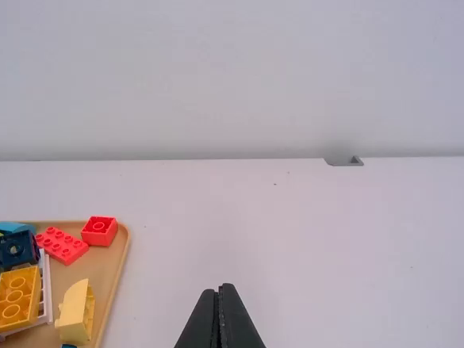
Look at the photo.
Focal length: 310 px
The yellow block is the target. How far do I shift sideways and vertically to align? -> Shift 0.119 m to the left and 0.136 m down.
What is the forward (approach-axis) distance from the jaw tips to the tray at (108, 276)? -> Around 0.188 m to go.
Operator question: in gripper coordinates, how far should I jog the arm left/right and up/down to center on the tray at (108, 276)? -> The sideways and vertical offset from the gripper's axis to the tray at (108, 276) is 0.117 m to the left and 0.155 m down.
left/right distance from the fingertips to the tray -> 0.117 m to the left or so.
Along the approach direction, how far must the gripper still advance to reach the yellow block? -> 0.118 m along the approach axis.
